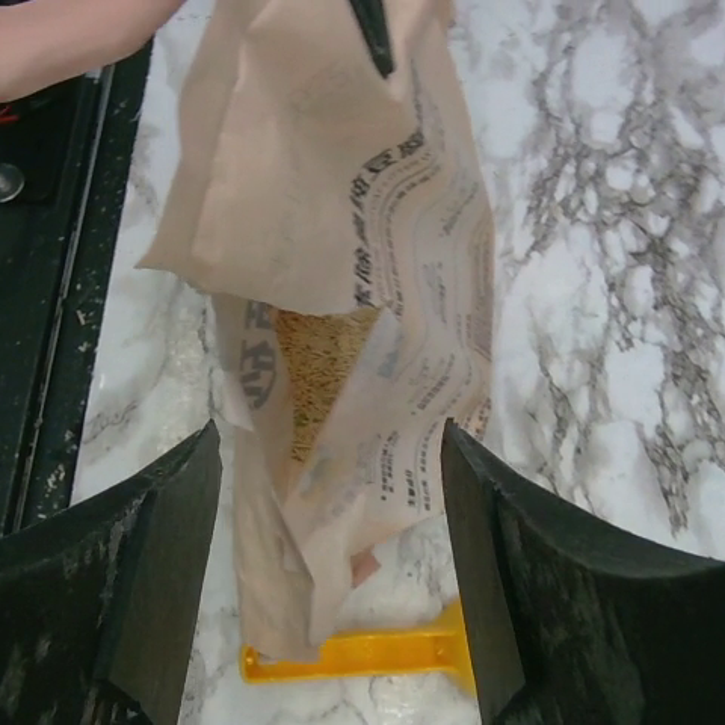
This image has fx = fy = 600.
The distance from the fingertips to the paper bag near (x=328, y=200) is 0.068 m.
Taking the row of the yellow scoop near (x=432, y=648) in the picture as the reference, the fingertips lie above it.
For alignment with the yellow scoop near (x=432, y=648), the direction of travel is right.
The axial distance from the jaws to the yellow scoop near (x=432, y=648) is 0.010 m.
